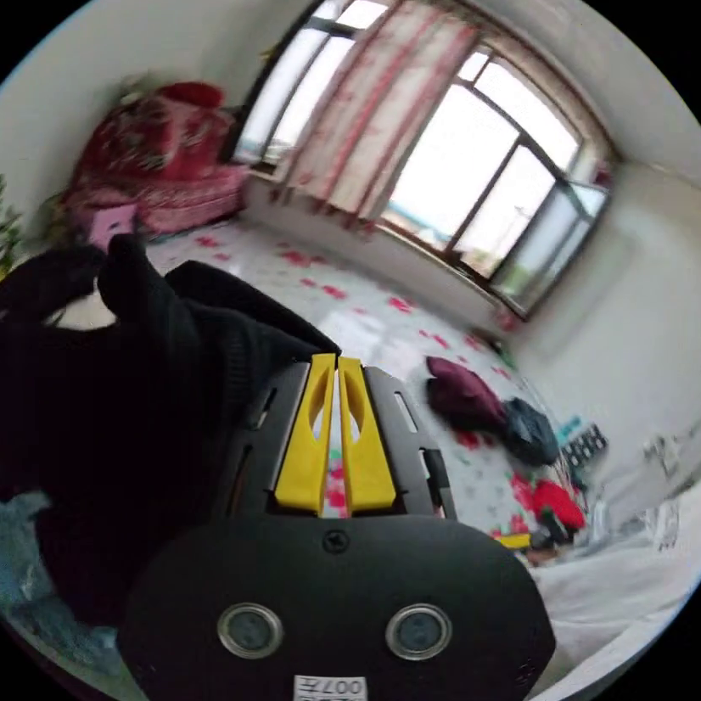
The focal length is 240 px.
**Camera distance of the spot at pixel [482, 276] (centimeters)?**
203.0 centimeters

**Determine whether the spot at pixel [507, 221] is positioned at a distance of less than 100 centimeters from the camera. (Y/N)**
N

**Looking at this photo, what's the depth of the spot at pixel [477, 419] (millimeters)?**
903 millimeters

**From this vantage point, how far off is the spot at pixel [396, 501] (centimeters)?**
6.2 centimeters

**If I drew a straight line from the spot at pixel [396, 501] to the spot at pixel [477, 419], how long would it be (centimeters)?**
101.9 centimeters

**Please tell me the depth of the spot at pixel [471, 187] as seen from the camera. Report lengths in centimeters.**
159.1 centimeters

